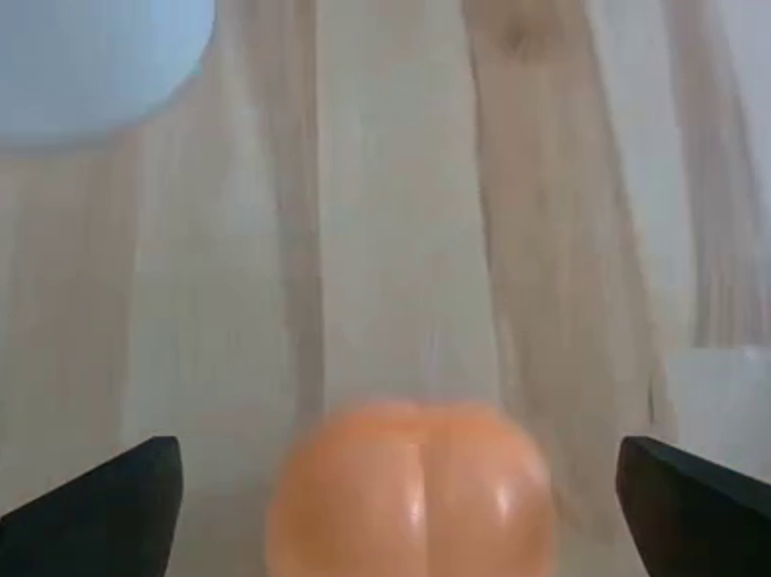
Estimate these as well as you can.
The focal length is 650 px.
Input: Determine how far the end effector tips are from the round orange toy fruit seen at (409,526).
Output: about 10mm
